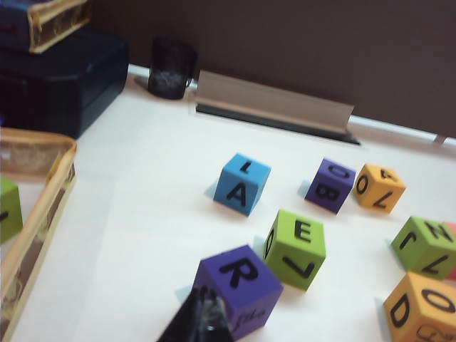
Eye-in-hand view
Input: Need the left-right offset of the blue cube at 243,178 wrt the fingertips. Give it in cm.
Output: right: 1.8 cm
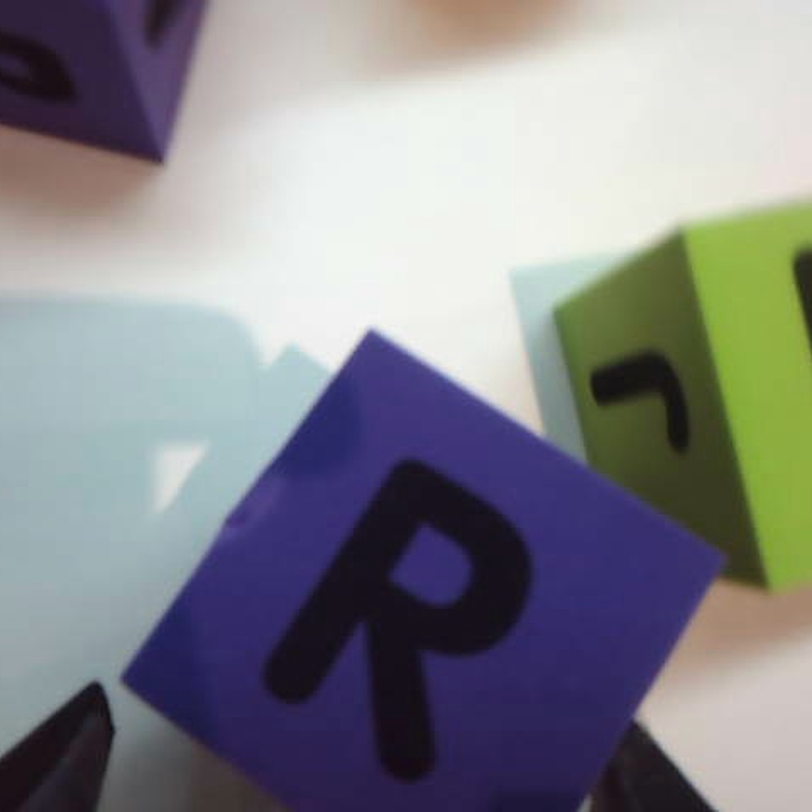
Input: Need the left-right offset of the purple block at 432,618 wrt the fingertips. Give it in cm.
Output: right: 1.0 cm
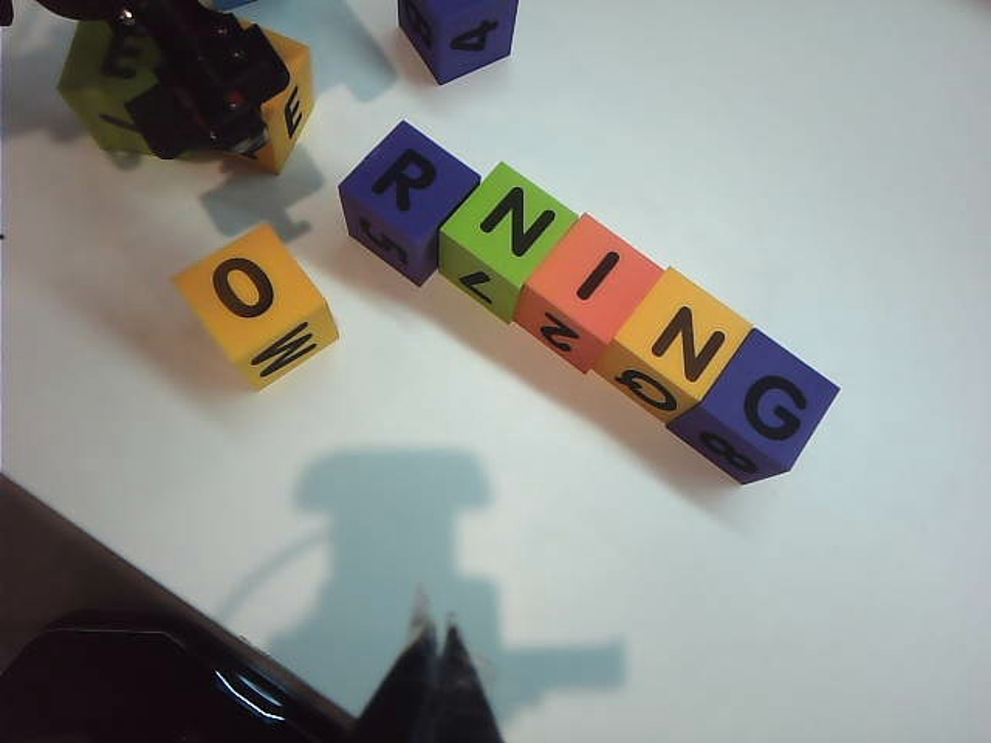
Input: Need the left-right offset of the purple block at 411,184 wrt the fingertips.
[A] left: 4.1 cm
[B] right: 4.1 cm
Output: A
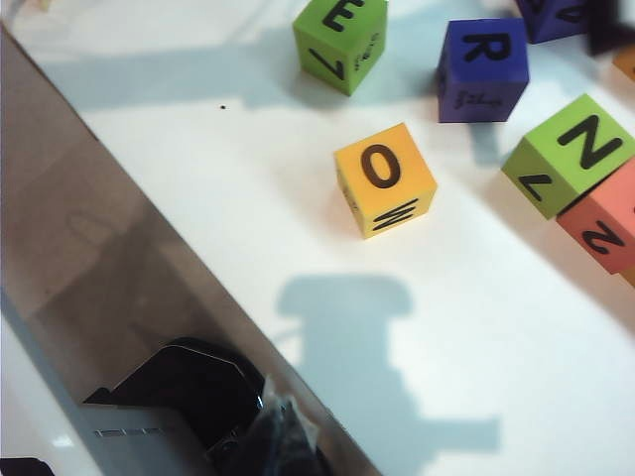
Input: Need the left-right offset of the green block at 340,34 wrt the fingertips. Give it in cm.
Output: right: 1.5 cm
